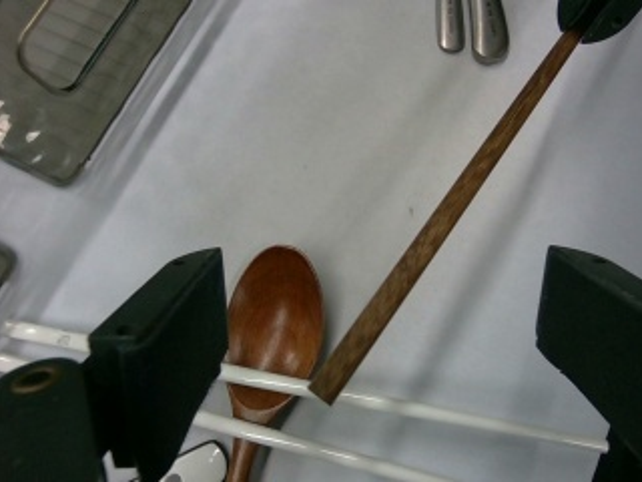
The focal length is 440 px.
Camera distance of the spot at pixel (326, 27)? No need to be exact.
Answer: The camera is separated from the spot at pixel (326, 27) by 22 cm.
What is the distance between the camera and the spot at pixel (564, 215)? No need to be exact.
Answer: Measured from the camera, the spot at pixel (564, 215) is 19 cm away.
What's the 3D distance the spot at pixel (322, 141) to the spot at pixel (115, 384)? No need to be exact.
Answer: The Euclidean distance from the spot at pixel (322, 141) to the spot at pixel (115, 384) measures 16 cm.
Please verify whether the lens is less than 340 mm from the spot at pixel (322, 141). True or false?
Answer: True.
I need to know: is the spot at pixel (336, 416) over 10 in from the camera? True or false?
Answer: False.
